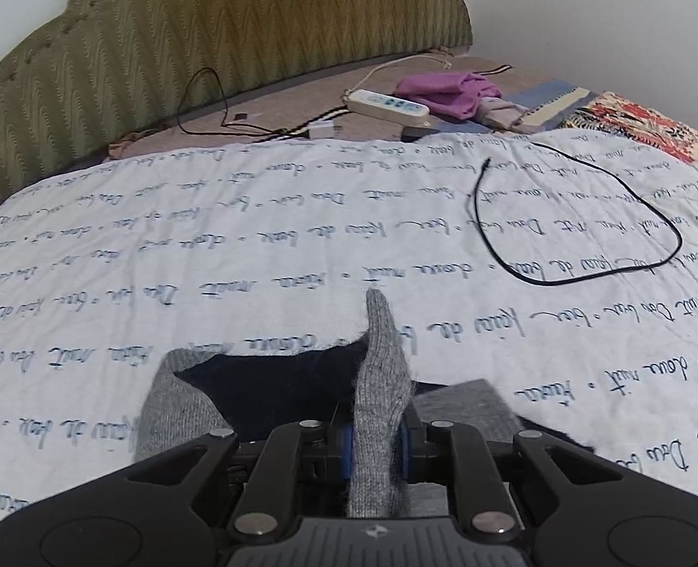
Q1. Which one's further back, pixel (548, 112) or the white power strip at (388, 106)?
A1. Pixel (548, 112).

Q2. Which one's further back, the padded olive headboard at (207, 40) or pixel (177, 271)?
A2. The padded olive headboard at (207, 40).

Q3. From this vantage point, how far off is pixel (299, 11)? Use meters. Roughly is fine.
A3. 0.94 meters.

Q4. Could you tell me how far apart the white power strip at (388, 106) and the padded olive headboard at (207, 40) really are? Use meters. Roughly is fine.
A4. 0.47 meters.

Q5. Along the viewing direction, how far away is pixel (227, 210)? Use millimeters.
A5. 414 millimeters.

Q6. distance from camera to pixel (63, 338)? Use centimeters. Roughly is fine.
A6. 28 centimeters.

